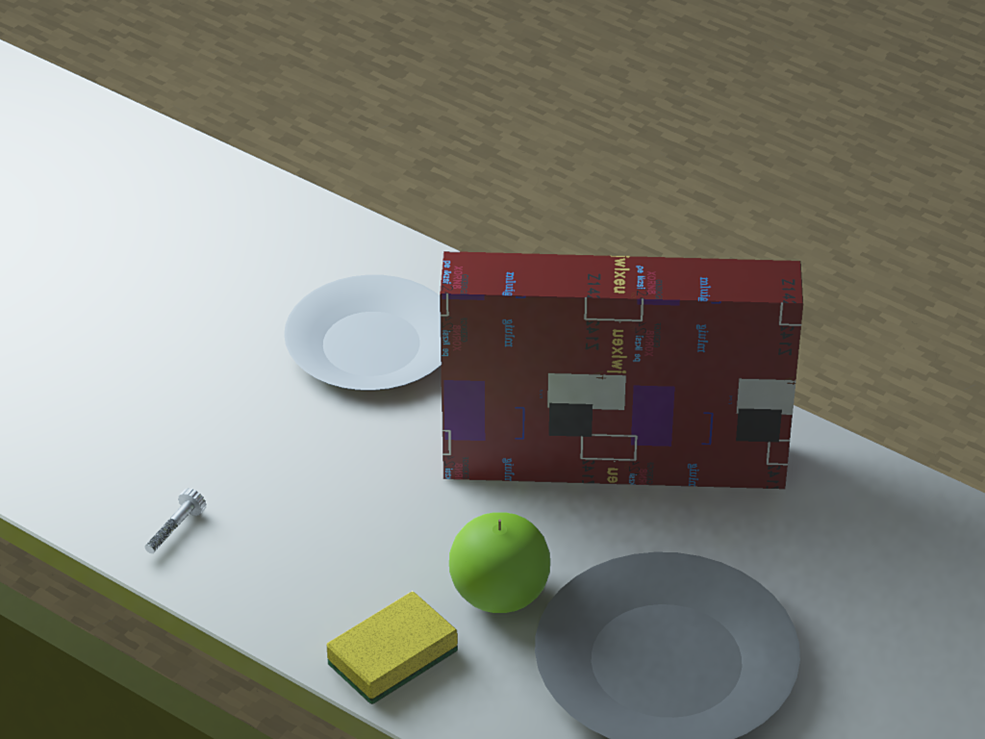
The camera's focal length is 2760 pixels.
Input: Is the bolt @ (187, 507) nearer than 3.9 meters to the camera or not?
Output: yes
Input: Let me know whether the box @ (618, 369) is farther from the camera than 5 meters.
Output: no
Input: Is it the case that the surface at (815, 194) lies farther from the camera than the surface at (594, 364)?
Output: yes
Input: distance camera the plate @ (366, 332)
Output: It's 2.47 meters away.
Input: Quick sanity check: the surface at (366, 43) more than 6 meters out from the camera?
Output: no
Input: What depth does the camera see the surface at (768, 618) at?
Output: It's 2.20 meters away.
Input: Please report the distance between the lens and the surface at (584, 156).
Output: About 3.94 meters.
